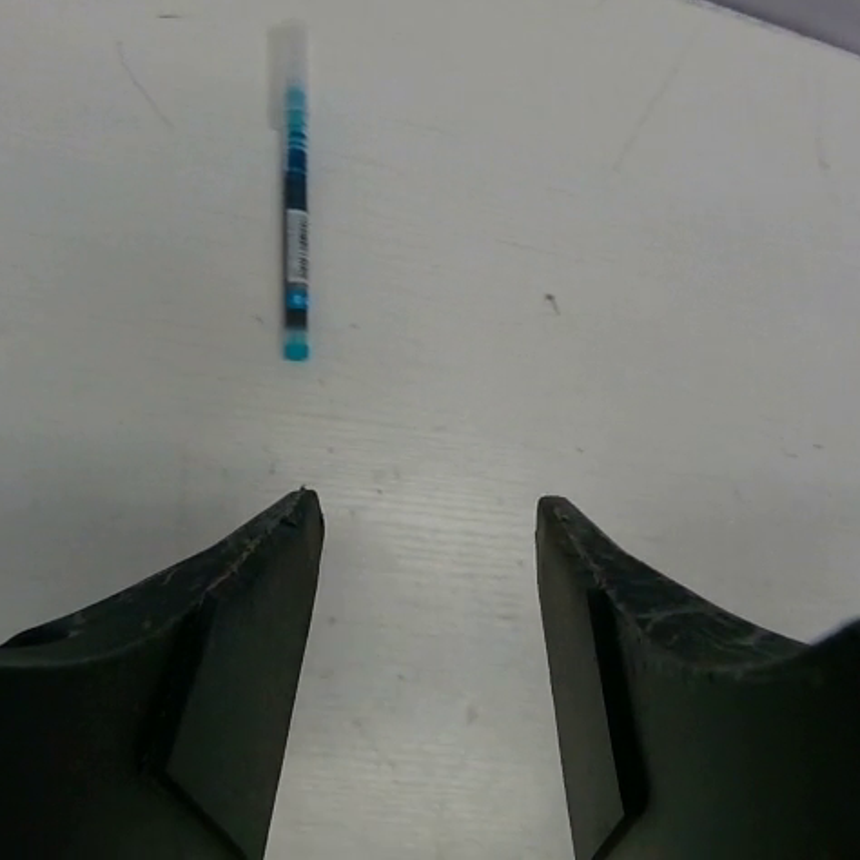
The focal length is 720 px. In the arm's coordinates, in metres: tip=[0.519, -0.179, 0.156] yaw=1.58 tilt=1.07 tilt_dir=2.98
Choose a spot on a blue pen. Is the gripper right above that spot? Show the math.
Blue pen: pixel (293, 33)
Going straight down, the gripper lands at: (340, 527)
Error right in the picture ≈ -0.026 m
Error up in the picture ≈ 0.206 m
Picture right, in the arm's axes = (cos(yaw), sin(yaw)) = (cos(1.58), sin(1.58)) = (-0.009, 1.000)
Picture up, in the arm's axes = (-sin(yaw), cos(yaw)) = (-1.000, -0.009)
Move = error right × picture right + error up × picture up = -0.026 × (-0.009, 1.000) + 0.206 × (-1.000, -0.009) = (-0.206, -0.028) m
Target = tip + move = (0.519, -0.179) + (-0.206, -0.028) = (0.313, -0.207) m
Length of the move = √((-0.206)² + (-0.028)²) = 0.208 m
Lined up (within 0.02 m)? 0.208 ≥ 0.02, so no
